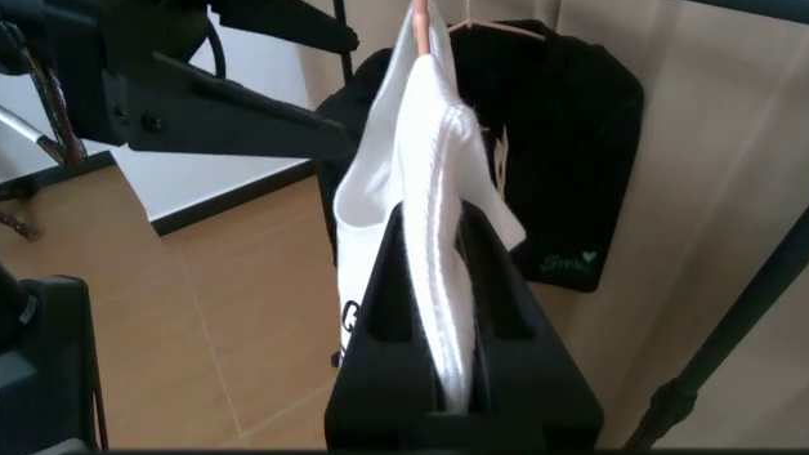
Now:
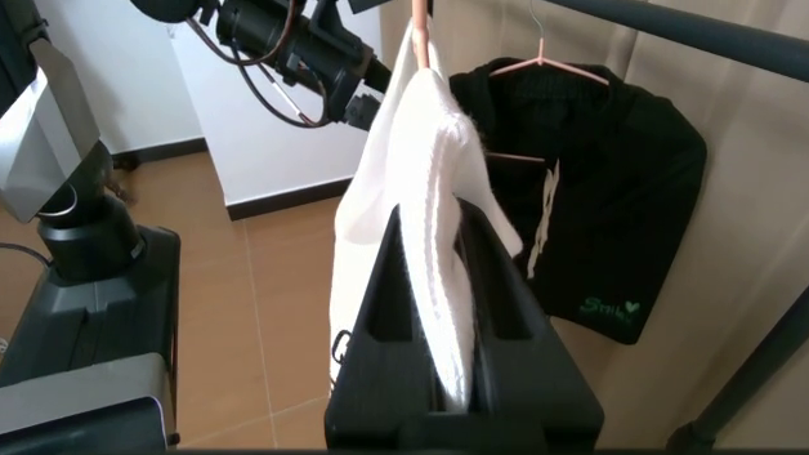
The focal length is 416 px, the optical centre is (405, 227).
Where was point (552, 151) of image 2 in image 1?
[497, 119]
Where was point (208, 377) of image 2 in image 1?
[164, 410]
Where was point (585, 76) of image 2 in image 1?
[519, 33]
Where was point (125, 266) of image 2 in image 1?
[15, 336]
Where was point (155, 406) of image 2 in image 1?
out of view
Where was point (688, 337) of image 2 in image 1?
[644, 279]
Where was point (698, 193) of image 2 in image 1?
[639, 139]
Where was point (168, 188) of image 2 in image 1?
[78, 213]
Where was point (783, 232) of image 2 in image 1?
[724, 167]
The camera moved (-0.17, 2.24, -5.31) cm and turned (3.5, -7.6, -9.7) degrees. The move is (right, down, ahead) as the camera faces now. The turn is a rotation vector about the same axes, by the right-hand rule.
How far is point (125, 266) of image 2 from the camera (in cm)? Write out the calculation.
In image 1: (15, 336)
Lens distortion: too large to triangulate
Depth ≈ 47.8 cm
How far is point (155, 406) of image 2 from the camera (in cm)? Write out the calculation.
In image 1: out of view, so can't triangulate
Depth ≈ 37.5 cm
